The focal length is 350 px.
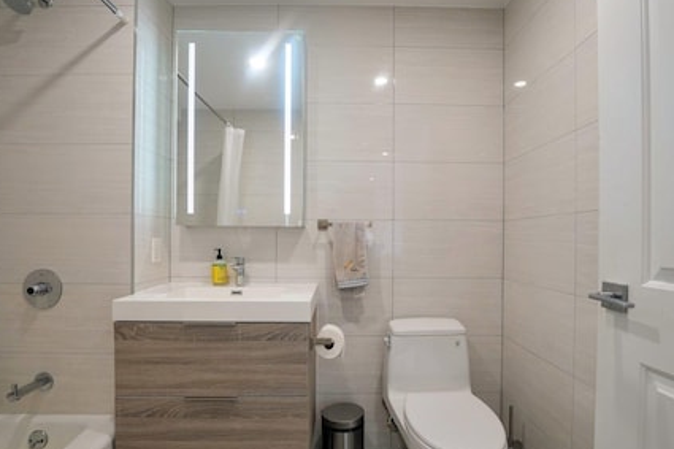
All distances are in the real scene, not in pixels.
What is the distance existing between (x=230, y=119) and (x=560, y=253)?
1.62m

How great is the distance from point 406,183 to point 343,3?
3.14 ft

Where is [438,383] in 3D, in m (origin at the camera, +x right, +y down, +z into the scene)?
(0.47, 0.74, 1.59)

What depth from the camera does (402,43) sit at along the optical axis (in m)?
1.84

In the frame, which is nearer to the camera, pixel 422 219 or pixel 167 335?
pixel 167 335

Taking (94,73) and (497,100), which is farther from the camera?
(497,100)

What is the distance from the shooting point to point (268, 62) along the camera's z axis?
185 centimetres

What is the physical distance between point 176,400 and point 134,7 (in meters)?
1.65

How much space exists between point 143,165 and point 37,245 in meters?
0.54

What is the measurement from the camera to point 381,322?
5.88 feet

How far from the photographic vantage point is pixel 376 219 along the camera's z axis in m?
1.81

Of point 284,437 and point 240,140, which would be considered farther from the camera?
point 240,140

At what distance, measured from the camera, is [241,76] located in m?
1.85

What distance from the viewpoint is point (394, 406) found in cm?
150

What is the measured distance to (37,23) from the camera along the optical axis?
1570 mm

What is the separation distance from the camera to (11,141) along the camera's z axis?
1.54 meters

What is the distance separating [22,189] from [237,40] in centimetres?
118

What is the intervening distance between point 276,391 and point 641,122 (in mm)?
1362

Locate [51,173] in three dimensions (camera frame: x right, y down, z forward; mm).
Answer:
(-1200, -207, 1536)

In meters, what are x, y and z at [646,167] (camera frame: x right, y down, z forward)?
(0.64, -0.11, 0.72)

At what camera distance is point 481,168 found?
1.82 metres
